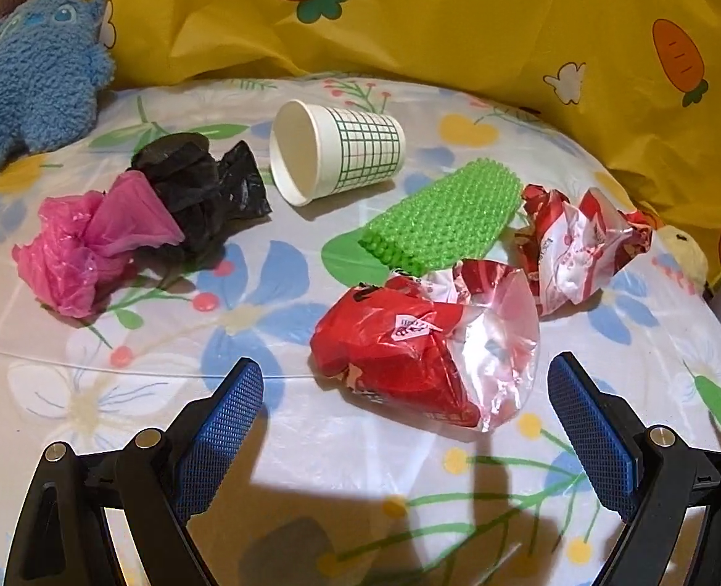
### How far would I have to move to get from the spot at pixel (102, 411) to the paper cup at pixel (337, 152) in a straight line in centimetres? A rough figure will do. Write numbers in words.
Nineteen centimetres

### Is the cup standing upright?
No, it's lying on its side.

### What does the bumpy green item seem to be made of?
Plastic, like bubble wrap or mesh

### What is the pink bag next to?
The pink bag is next to a crumpled black bag.

